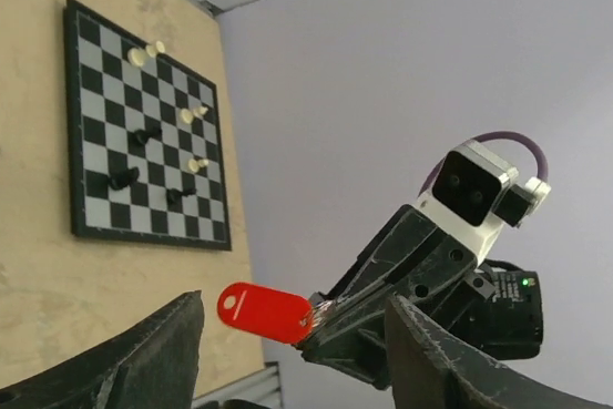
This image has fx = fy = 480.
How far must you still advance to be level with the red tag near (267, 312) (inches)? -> 1.4 in
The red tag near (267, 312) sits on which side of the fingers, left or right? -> left
